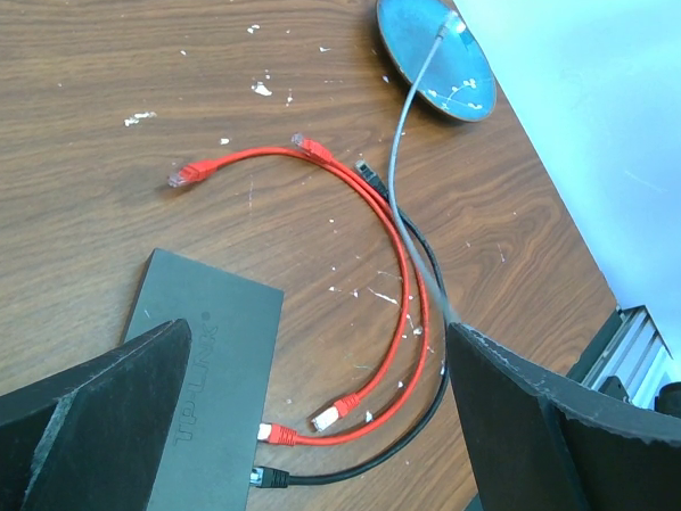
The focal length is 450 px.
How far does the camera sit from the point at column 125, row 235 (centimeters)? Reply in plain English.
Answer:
The range from the camera to the point at column 125, row 235 is 31.4 cm.
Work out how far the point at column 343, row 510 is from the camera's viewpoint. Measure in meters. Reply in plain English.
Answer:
Seen from the camera, the point at column 343, row 510 lies at a depth of 0.336 m.
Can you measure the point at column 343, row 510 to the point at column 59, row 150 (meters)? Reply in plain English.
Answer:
The actual distance between the point at column 343, row 510 and the point at column 59, row 150 is close to 0.335 m.
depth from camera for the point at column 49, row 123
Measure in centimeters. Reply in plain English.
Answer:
The point at column 49, row 123 appears at a camera distance of 31.0 cm.
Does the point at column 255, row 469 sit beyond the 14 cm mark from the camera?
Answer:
yes
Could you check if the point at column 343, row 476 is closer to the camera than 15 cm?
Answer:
no
